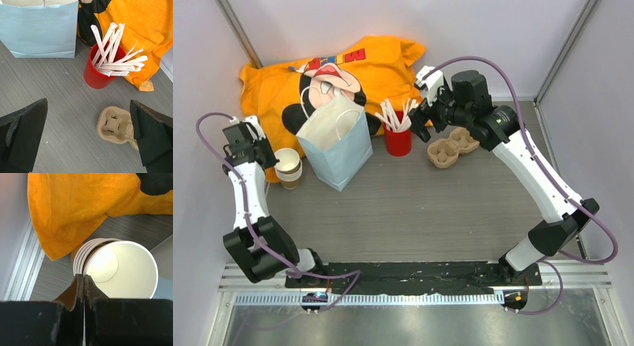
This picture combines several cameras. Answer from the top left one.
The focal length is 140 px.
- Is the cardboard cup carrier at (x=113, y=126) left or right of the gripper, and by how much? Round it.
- 8 cm to the right.
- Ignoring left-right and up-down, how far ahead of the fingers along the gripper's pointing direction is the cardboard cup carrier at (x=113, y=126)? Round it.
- 12 cm.
